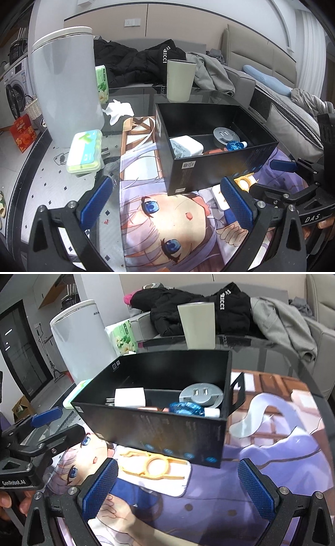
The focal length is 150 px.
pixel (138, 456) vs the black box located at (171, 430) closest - The black box located at (171, 430).
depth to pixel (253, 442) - 14.0 centimetres.
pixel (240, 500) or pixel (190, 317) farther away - Pixel (190, 317).
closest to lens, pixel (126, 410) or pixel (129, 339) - Pixel (126, 410).
